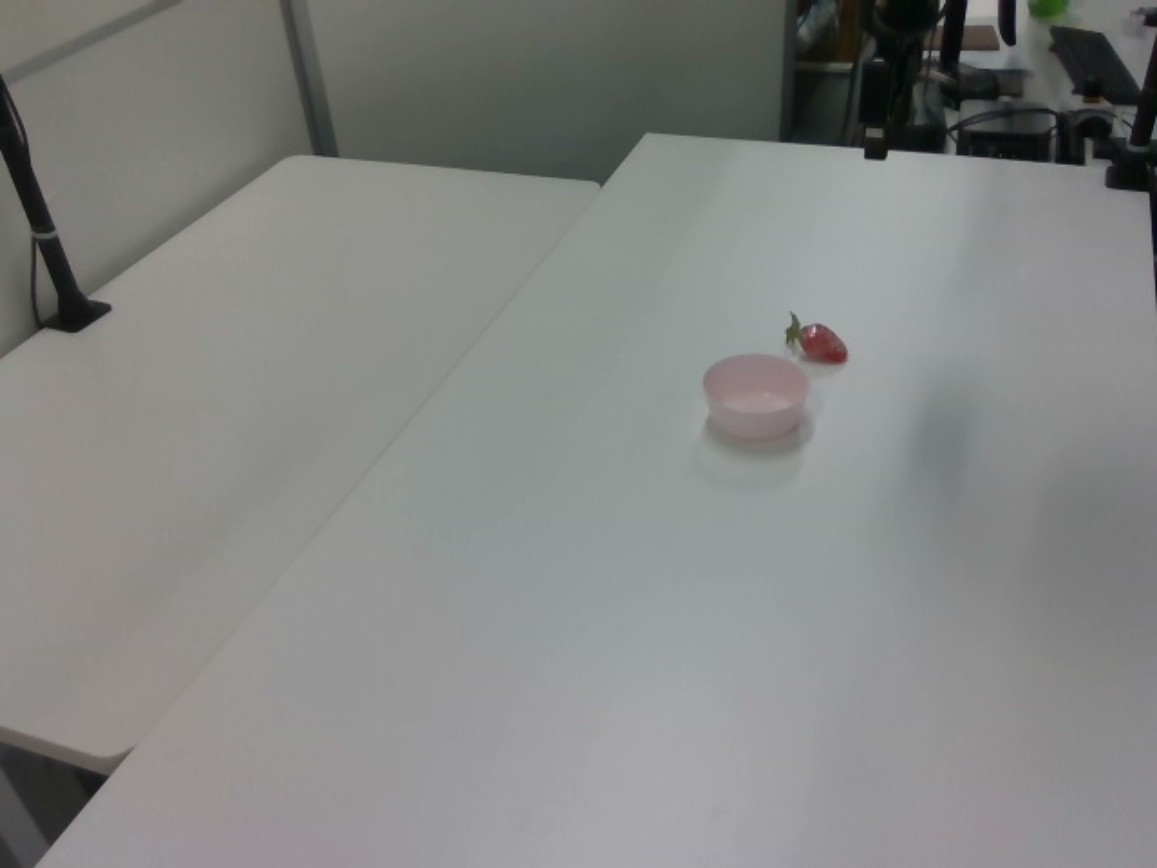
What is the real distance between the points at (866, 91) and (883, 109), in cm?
2.3
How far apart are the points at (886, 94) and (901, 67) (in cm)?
4.6
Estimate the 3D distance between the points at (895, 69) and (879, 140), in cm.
6.5
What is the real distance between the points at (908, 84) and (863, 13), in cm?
12.0
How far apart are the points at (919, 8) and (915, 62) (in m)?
0.079
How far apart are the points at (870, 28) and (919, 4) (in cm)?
4.7
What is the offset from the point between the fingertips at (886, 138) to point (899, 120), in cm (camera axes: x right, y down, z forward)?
2.1, -2.6, 2.7
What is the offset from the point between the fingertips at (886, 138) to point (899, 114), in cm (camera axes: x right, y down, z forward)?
2.0, -3.1, 2.4
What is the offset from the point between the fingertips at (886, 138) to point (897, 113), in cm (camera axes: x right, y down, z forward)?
1.8, -3.3, 2.4
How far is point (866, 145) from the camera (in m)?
1.074
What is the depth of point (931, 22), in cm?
102.1
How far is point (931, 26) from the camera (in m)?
1.023
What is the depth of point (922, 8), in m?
1.007
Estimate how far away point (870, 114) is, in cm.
103.9
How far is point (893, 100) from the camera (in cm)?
105.1
